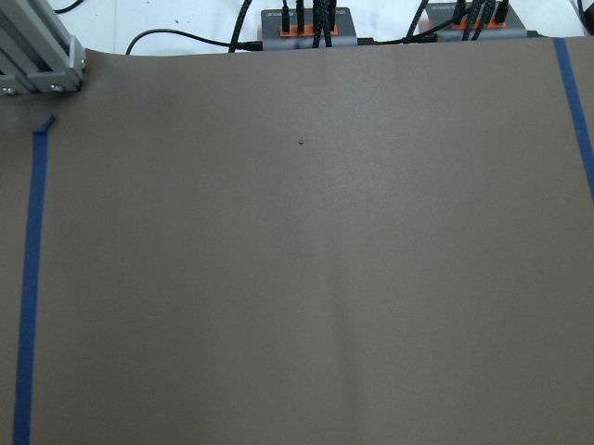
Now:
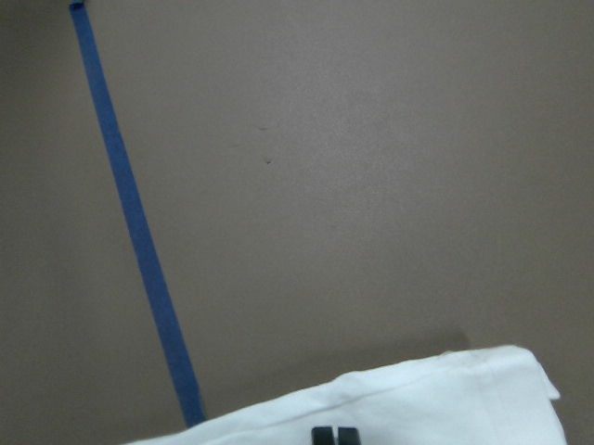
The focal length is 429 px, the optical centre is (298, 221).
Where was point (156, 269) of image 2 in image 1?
[28, 413]
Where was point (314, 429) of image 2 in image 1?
out of view
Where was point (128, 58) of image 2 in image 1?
[69, 200]
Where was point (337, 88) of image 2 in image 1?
[229, 292]
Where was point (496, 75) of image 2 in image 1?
[361, 326]
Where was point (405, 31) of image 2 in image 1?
[307, 254]
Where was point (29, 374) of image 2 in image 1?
out of view
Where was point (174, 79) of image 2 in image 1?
[100, 235]
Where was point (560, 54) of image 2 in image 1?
[423, 322]
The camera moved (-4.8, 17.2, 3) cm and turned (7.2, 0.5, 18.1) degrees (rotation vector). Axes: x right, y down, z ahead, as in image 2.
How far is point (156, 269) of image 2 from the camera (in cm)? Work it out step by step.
Match in image 1: (28, 413)
Lens distortion: small
With the camera's turn undone = (28, 413) rotated by (-7.2, -0.5, -18.1) degrees = (89, 567)
Shift in y = 567 - 269 = 298 px
Pixels from centre = 567 - 221 = 346 px
Depth = (focal length * move down - pixels from centre * move ahead) / shift = (429 * 17.2 - 346 * 3) / 298 = (7378.8 - 1038) / 298 = 6340.8 / 298 = 21.3 cm
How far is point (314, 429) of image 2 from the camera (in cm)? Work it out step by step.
Match in image 1: out of view, so can't triangulate
Depth ~ 16.9 cm
